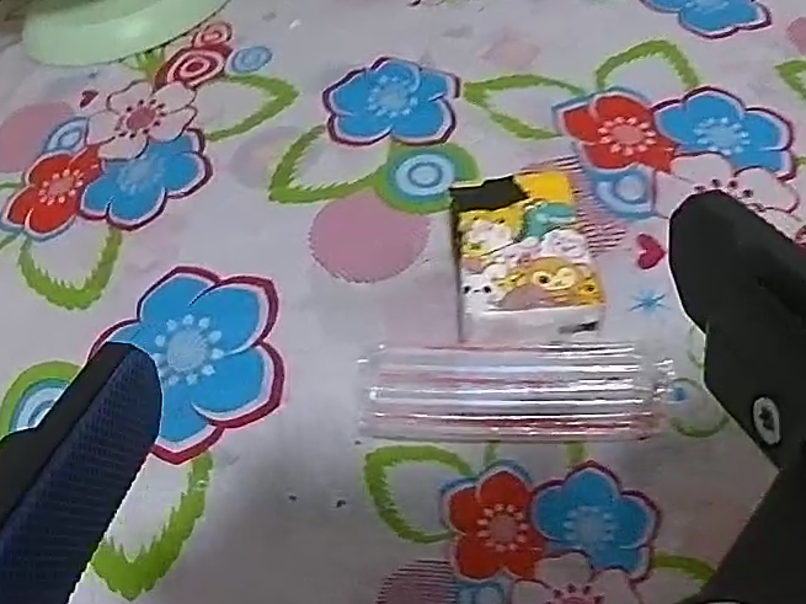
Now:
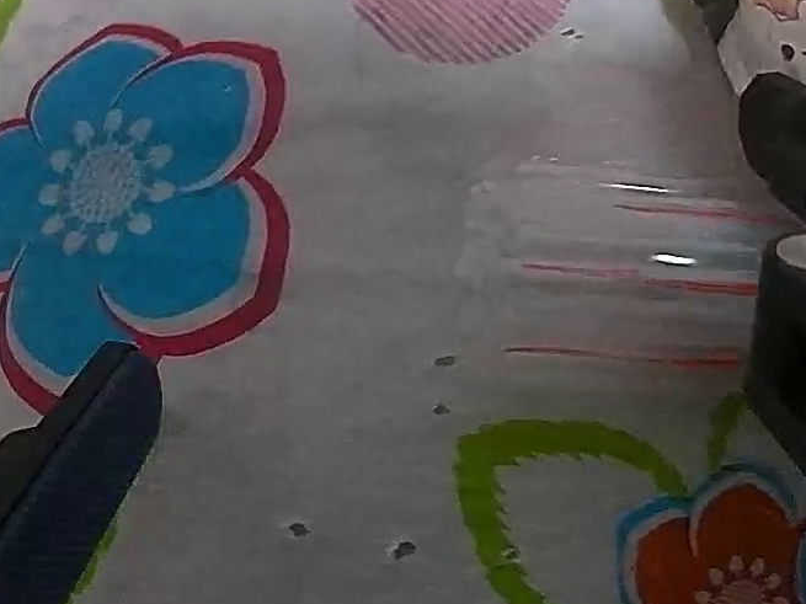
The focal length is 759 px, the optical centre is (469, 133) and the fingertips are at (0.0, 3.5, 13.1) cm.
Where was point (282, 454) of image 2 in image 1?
[280, 465]
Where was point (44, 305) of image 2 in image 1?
[160, 411]
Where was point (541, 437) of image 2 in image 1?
[404, 453]
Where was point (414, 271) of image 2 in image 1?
[344, 384]
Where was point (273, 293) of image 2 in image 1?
[278, 397]
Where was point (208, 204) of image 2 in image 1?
[243, 359]
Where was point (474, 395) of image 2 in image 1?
[373, 436]
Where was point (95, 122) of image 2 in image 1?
[178, 320]
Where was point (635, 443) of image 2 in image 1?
[450, 455]
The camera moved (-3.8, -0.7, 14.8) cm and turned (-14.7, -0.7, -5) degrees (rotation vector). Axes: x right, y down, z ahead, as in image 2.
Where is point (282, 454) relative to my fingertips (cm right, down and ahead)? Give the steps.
Match in image 1: (280, 465)
Lens distortion: too large to triangulate
Depth by eye ~ 11.3 cm
Right of the camera ~ -3.0 cm
Down from the camera ~ 5.2 cm
Offset = (right, down, depth) - fingertips = (-3.0, 5.2, 11.3) - (0.0, 3.5, 13.1) = (-3.0, 1.7, -1.8) cm
Between the fingers? maybe
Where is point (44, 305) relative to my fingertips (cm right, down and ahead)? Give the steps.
Match in image 1: (160, 411)
Lens distortion: too large to triangulate
Depth by eye ~ 12.7 cm
Right of the camera ~ -8.2 cm
Down from the camera ~ 3.3 cm
Offset = (right, down, depth) - fingertips = (-8.2, 3.3, 12.7) - (0.0, 3.5, 13.1) = (-8.2, -0.2, -0.4) cm
Between the fingers? no
